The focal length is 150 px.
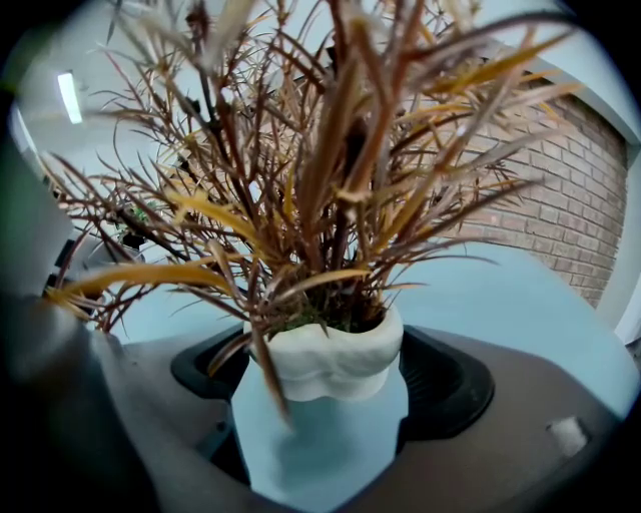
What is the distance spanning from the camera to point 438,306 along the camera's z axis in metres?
0.167

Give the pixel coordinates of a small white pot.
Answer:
[332,361]

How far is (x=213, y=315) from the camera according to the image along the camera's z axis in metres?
0.179

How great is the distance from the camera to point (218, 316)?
17.8 cm
